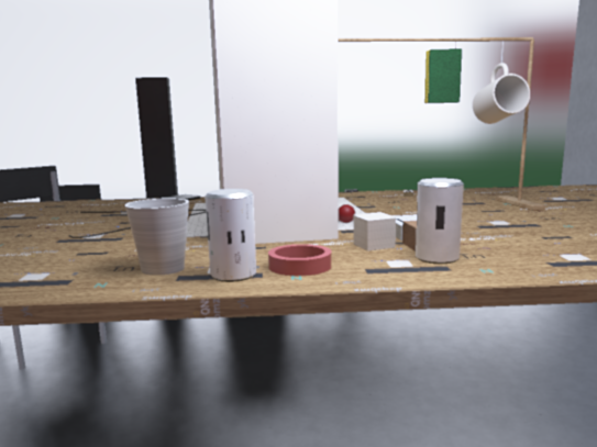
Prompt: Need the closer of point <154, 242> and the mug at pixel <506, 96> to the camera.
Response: point <154, 242>

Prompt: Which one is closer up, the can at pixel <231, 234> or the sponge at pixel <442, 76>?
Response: the can

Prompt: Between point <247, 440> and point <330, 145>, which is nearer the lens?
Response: point <330, 145>

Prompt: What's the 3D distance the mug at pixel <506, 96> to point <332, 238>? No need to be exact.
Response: 24 inches

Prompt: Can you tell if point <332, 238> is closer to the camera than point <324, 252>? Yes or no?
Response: no

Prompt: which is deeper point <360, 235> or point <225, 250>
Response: point <360, 235>

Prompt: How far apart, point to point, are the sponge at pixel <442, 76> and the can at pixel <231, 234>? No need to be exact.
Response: 27 inches

